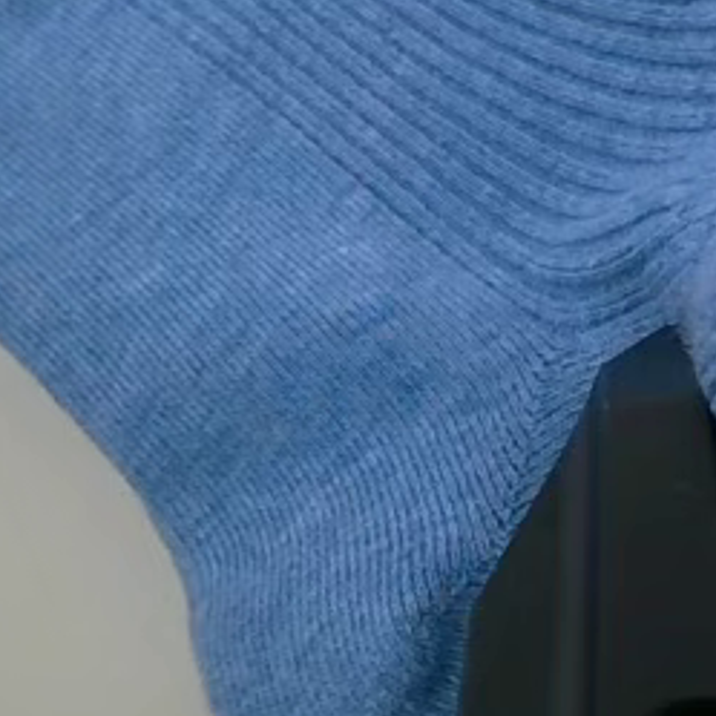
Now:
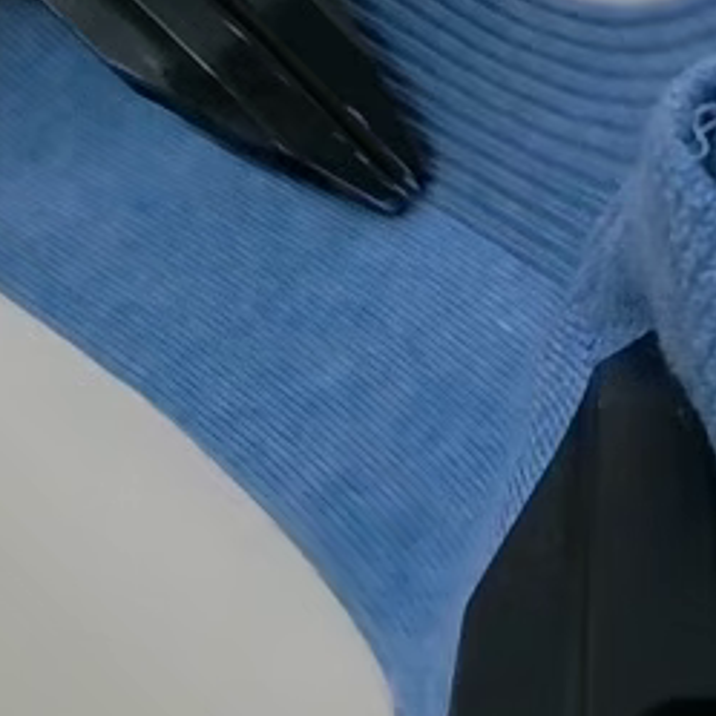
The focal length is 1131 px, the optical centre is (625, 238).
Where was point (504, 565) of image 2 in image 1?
on the gripper
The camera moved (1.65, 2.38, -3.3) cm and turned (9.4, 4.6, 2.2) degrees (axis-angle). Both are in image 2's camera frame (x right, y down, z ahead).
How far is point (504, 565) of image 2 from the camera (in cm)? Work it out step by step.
Match in image 1: it moves with the camera, so can't triangulate
Estimated depth ~ 6.5 cm
